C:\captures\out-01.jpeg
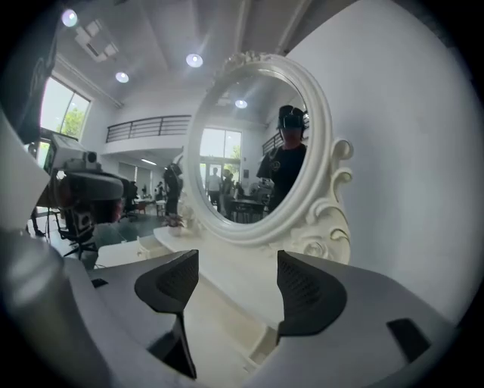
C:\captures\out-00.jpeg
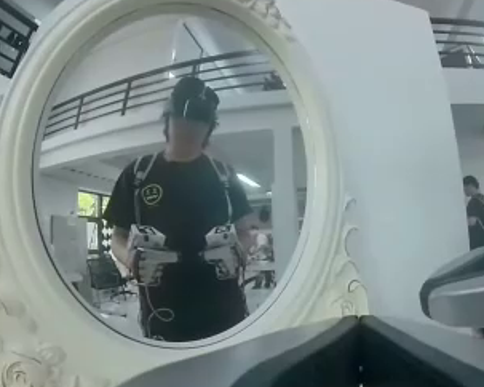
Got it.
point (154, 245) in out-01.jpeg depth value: 36 cm.
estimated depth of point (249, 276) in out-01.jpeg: 25 cm.
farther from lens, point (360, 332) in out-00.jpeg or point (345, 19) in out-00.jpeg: Point (345, 19) in out-00.jpeg.
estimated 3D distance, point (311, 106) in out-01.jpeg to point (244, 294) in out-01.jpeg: 44 cm.
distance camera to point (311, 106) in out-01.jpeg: 20 cm.
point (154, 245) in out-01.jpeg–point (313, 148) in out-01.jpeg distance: 58 cm.
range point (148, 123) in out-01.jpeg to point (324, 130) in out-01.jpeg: 475 cm.
